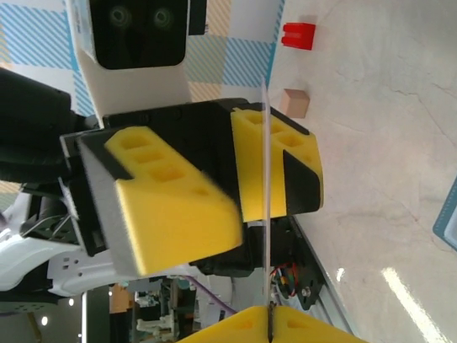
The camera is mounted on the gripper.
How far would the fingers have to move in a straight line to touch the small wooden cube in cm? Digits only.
39.8
